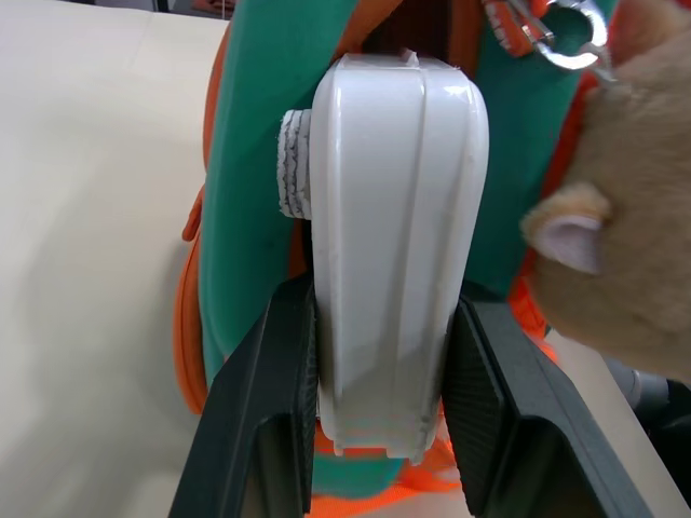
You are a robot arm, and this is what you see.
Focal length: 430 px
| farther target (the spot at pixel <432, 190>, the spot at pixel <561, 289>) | The spot at pixel <561, 289> |
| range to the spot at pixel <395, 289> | 7.2 centimeters |
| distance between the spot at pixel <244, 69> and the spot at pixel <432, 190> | 4.3 centimeters |
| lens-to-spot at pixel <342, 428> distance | 8.9 centimeters |
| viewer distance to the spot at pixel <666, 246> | 8.8 centimeters |
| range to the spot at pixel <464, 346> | 7.1 centimeters |
